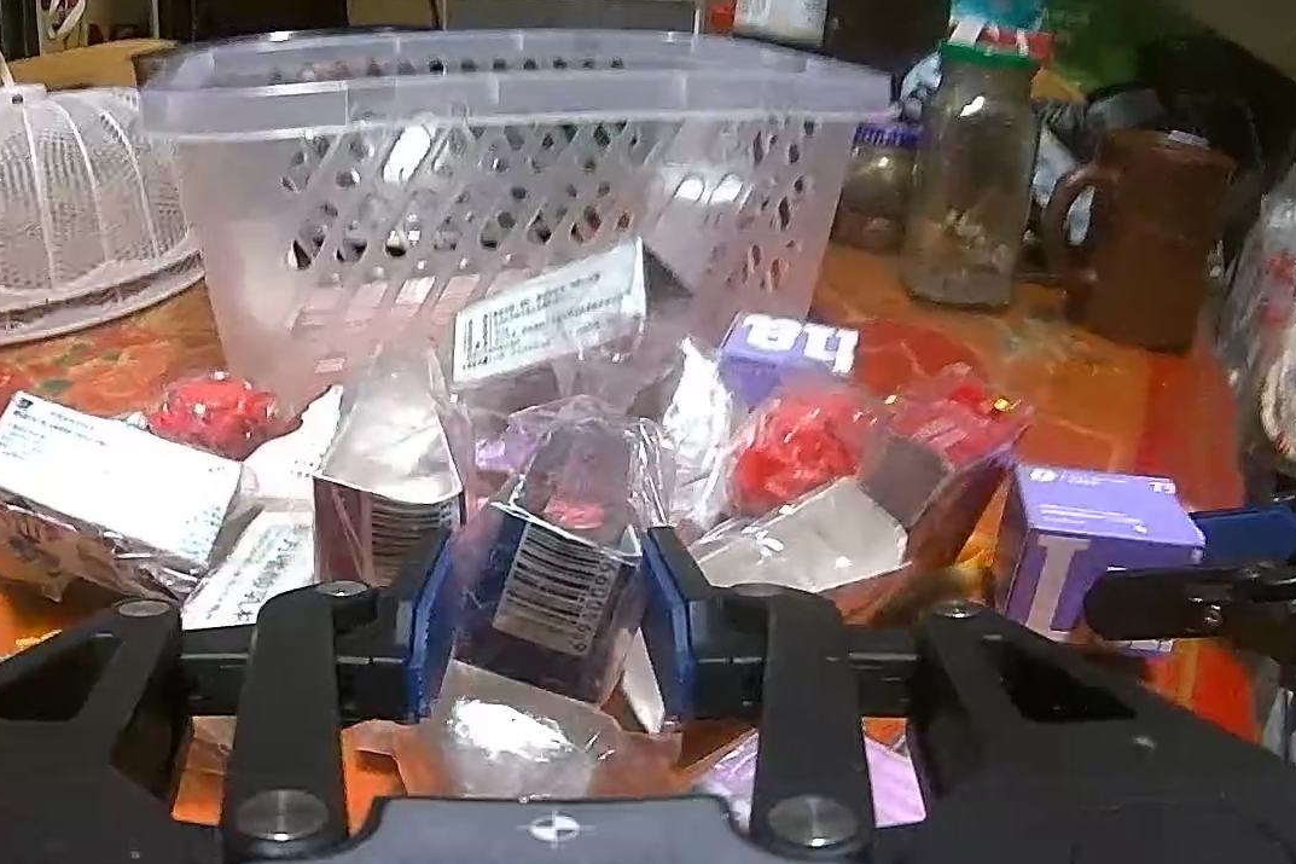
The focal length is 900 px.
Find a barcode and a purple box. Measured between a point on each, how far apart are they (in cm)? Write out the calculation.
Barcode: at (556, 596), depth ≈ 13.2 cm
Purple box: at (1073, 525), depth ≈ 20.7 cm
Offset in the image plane ≈ 13.9 cm
Depth offset = 20.7 − 13.2 = 7.5 cm
Total distance = √(offset in the image plane² + depth offset²) = √(13.9² + 7.5²) = 15.8 cm
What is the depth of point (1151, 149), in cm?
39.2
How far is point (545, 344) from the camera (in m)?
0.252
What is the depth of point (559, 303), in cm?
25.3
